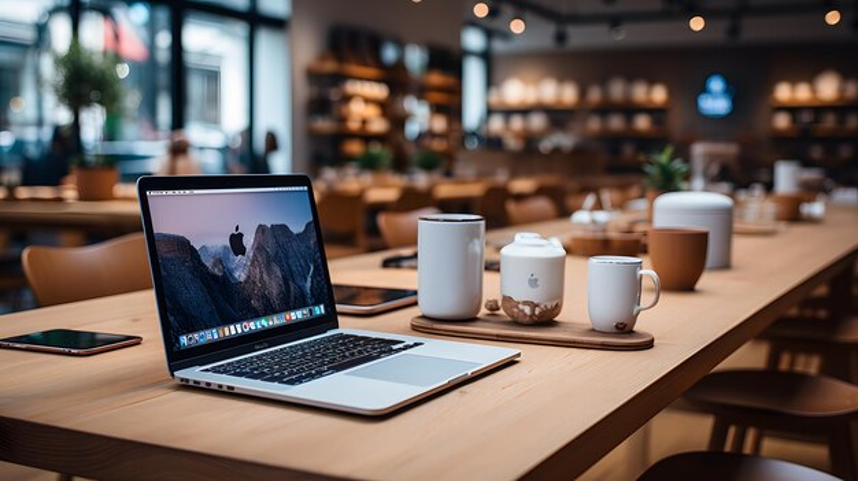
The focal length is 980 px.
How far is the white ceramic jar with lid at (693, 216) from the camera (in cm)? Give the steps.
Edge pixels: (651, 226), (733, 226)
Physical span across the line of sight ≈ 18.8 cm
Span in the image = 733 − 651 = 82 px
Depth = focal length × physical span / span in the image = 980 × 18.8 / 82 = 224.7 cm
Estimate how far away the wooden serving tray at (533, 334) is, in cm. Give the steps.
Edge pixels: (412, 318), (653, 343)
Physical span across the line of sight ≈ 34.6 cm
Span in the image = √((653 − 412)² + (343 − 318)²) = 242 px
Depth = focal length × physical span / span in the image = 980 × 34.6 / 242 = 140.1 cm
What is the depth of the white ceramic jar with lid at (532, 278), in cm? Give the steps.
Edge pixels: (532, 233), (532, 324)
Physical span across the line of sight ≈ 13.4 cm
Span in the image = 324 − 233 = 91 px
Depth = focal length × physical span / span in the image = 980 × 13.4 / 91 = 144.3 cm
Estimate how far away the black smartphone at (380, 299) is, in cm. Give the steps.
Edge pixels: (334, 297), (417, 303)
Physical span across the line of sight ≈ 14.3 cm
Span in the image = √((417 − 334)² + (303 − 297)²) = 83 px
Depth = focal length × physical span / span in the image = 980 × 14.3 / 83 = 168.8 cm
